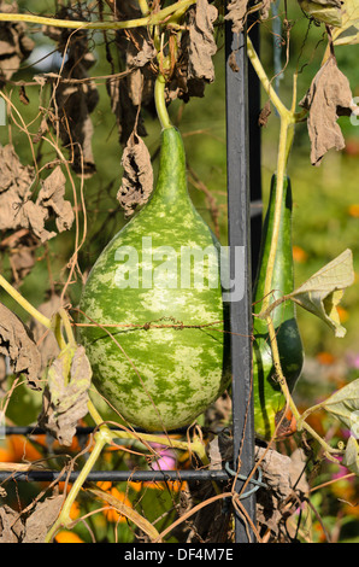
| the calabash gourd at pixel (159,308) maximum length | 29.5 cm. |
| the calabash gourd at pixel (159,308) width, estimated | 13.9 cm. |
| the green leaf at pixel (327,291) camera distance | 97.9 cm. |
